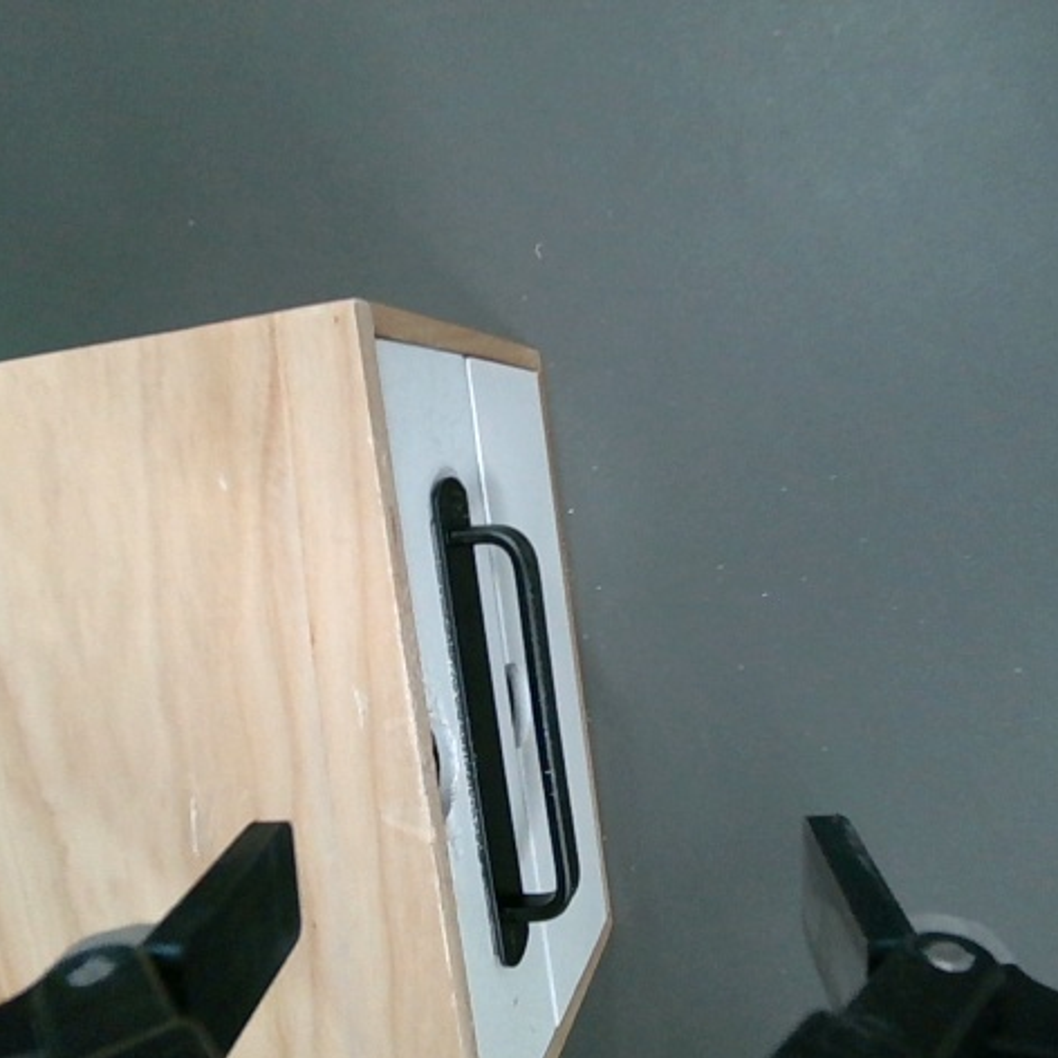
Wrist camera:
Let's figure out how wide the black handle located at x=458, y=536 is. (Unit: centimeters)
~3.8cm
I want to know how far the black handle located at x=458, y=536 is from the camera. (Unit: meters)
~0.341m
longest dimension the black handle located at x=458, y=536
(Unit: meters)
~0.163m
